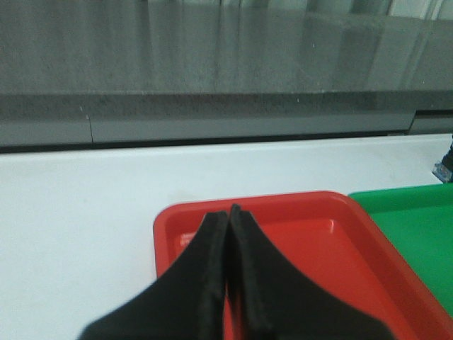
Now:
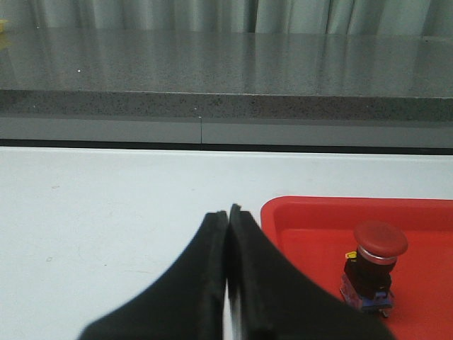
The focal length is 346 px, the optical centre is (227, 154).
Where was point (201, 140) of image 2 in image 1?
[92, 138]
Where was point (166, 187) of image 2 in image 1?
[55, 198]
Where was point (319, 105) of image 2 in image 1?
[208, 102]
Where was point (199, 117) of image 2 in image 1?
[87, 117]
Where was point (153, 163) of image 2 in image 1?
[38, 169]
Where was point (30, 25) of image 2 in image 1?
out of view
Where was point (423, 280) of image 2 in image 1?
hidden
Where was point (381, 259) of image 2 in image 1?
hidden
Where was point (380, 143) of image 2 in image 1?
[265, 131]
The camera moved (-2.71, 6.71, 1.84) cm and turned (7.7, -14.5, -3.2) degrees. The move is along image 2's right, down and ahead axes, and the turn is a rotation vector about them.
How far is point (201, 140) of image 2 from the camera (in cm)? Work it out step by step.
Match in image 1: (92, 138)
Lens distortion: small
Without the rotation = (92, 138) rotated by (-7.7, 14.5, 3.2) degrees = (185, 180)
Shift in y = 180 − 140 = 40 px
Pixels from centre = 180 − 154 = 26 px
Depth = (focal length × move down − pixels from centre × move ahead) / shift = (346 × 6.71 − 26 × 1.84) / 40 = (2321.66 − 47.84) / 40 = 2273.82 / 40 = 56.8 cm
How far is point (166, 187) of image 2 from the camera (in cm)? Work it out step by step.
Match in image 1: (55, 198)
Lens distortion: small
Without the rotation = (55, 198) rotated by (-7.7, 14.5, 3.2) degrees = (148, 234)
Shift in y = 234 − 187 = 47 px
Pixels from centre = 234 − 154 = 80 px
Depth = (focal length × move down − pixels from centre × move ahead) / shift = (346 × 6.71 − 80 × 1.84) / 47 = (2321.66 − 147.2) / 47 = 2174.46 / 47 = 46.3 cm
